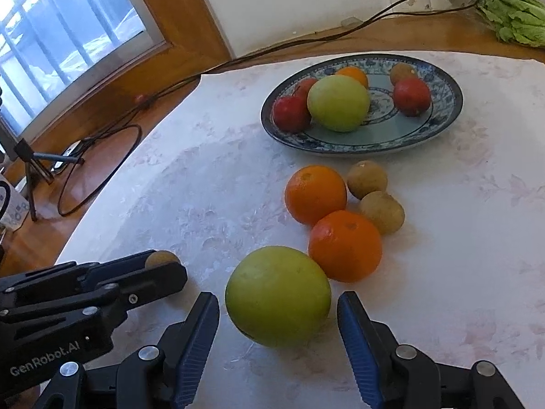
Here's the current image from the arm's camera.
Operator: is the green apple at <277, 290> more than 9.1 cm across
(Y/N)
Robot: N
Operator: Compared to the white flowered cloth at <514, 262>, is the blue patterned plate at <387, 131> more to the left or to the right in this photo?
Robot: left
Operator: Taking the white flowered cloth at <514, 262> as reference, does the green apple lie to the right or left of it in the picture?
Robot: left
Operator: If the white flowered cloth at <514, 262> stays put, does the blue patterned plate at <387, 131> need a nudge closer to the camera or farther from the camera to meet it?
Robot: closer
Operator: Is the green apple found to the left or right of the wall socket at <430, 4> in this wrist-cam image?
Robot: left
